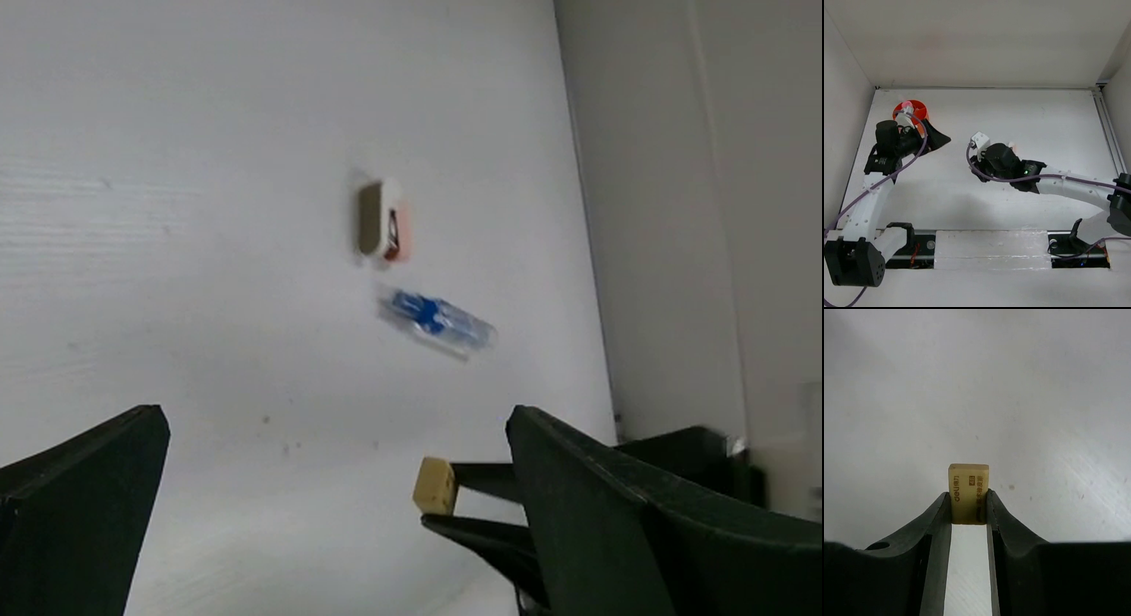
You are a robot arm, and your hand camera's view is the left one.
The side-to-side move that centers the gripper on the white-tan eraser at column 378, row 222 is 2.1 centimetres right.
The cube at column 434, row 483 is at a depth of 25.8 centimetres.
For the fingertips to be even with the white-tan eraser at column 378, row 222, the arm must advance 27.8 centimetres.
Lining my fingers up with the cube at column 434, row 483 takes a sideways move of 4.0 centimetres right.
